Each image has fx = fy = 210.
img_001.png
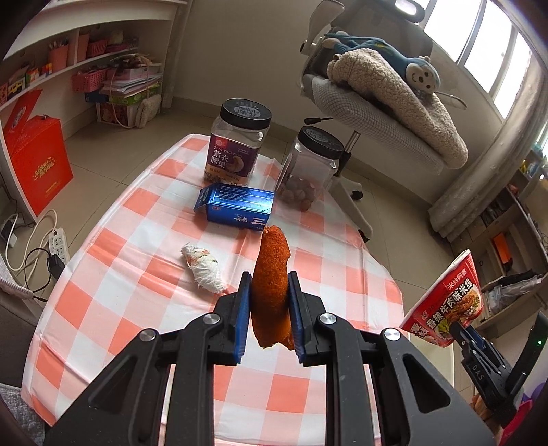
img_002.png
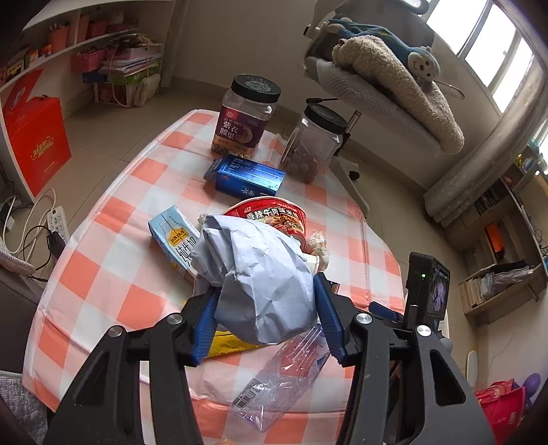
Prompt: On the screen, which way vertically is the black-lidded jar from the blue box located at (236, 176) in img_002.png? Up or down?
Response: up

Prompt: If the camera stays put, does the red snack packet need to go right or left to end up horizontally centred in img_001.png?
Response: left

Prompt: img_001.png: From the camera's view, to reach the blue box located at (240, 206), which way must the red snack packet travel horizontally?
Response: left

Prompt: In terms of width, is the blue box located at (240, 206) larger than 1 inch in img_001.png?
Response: yes

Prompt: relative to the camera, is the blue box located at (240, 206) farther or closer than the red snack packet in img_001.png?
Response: farther

